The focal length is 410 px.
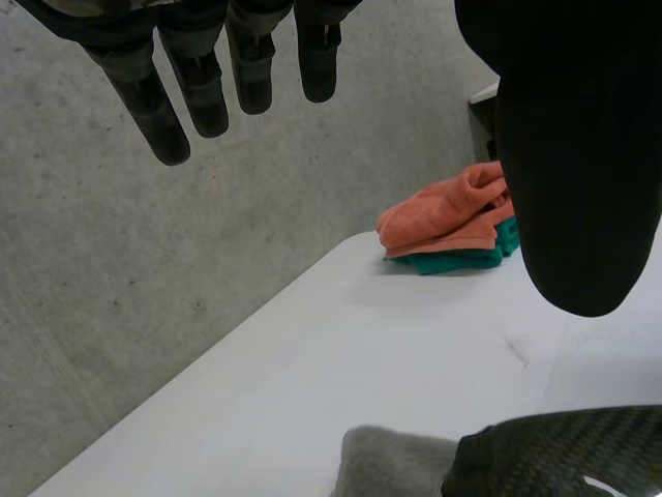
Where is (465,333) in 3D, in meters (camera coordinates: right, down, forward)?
(0.150, 0.091, 0.452)

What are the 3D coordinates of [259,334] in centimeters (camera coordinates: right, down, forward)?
(-12.1, 13.7, 67.2)

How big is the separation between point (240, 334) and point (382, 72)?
888 mm

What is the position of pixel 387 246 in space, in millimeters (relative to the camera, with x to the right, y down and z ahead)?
(88, -8, 650)

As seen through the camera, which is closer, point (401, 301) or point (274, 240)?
point (401, 301)

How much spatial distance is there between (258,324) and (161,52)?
495 mm

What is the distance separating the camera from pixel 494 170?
0.561 metres

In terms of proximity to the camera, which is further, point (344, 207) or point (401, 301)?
point (344, 207)

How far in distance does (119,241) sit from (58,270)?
0.091 meters

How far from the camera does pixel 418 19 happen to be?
1389 millimetres

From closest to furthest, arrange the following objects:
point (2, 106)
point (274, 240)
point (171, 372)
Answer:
1. point (2, 106)
2. point (171, 372)
3. point (274, 240)

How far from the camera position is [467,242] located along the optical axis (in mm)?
540

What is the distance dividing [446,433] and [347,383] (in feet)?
0.457

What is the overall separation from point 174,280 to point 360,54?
0.817m

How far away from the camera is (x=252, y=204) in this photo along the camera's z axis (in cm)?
80.5

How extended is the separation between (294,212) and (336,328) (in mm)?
373

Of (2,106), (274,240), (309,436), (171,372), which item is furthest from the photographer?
(274,240)

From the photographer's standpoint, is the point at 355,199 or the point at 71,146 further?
the point at 355,199

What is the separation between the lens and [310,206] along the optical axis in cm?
92.7

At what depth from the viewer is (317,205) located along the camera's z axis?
37.08 inches

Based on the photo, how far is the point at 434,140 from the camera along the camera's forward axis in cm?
141.1

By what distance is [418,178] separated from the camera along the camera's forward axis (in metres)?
1.303

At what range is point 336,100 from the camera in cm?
102.5
